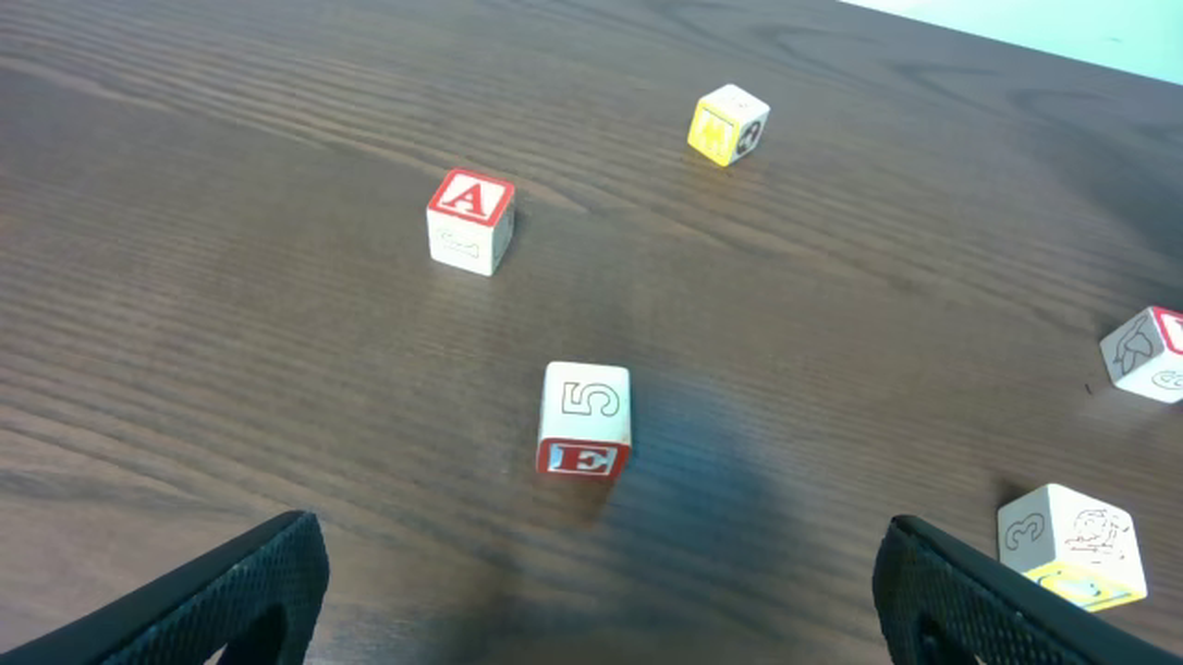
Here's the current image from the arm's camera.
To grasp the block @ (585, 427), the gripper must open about 1.1 inches.
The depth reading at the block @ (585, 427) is 7.8 inches.
